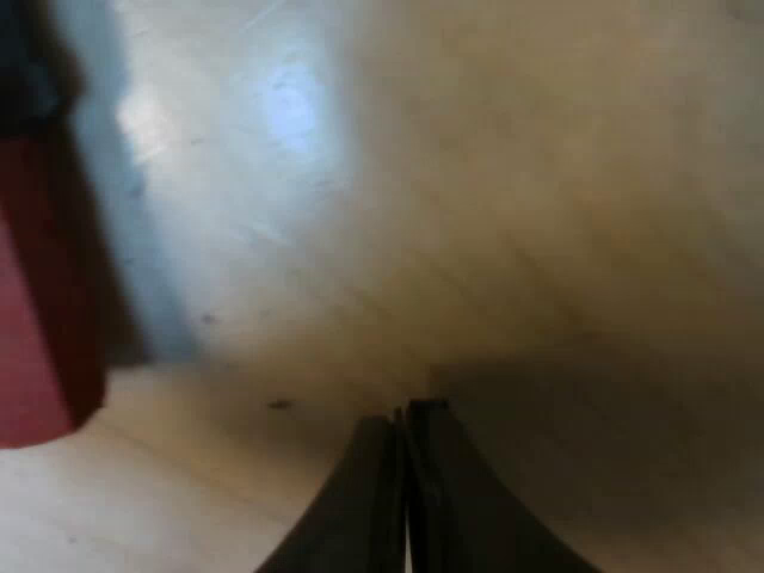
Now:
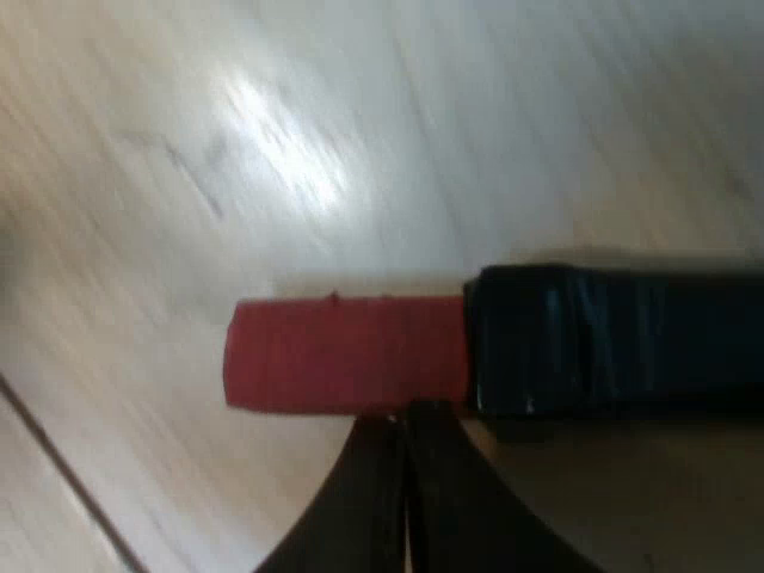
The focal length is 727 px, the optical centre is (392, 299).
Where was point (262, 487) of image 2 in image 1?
out of view
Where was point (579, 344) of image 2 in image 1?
out of view
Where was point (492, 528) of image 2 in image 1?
on the gripper
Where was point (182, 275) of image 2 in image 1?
out of view
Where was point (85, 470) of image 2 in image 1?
out of view
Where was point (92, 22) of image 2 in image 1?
out of view
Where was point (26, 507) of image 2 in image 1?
out of view
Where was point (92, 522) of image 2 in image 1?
out of view
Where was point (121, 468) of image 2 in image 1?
out of view
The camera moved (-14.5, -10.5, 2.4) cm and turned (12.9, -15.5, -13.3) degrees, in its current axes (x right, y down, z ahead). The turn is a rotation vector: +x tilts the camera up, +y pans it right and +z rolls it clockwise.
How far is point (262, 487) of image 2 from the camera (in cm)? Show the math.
Match in image 1: out of view, so can't triangulate
Depth by eye ≈ 15.6 cm
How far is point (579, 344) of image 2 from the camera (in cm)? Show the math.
Match in image 1: out of view, so can't triangulate
Depth by eye ≈ 10.8 cm
